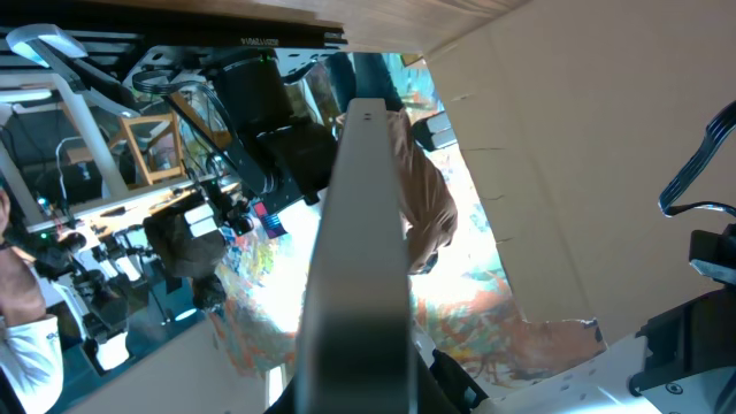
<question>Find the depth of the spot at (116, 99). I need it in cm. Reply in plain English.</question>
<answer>The camera is separated from the spot at (116, 99) by 27.9 cm.</answer>
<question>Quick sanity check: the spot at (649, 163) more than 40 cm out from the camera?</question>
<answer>Yes</answer>
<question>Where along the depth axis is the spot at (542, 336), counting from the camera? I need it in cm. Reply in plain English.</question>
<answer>The distance between the lens and the spot at (542, 336) is 245.1 cm.</answer>
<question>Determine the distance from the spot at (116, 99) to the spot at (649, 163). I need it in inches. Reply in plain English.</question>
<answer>The spot at (116, 99) and the spot at (649, 163) sit about 30.1 in from each other.</answer>
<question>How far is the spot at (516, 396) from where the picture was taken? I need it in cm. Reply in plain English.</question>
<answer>The distance between the lens and the spot at (516, 396) is 29.8 cm.</answer>
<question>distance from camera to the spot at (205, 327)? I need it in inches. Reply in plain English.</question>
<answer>From the viewpoint of this photo, the spot at (205, 327) is 156.4 in away.</answer>
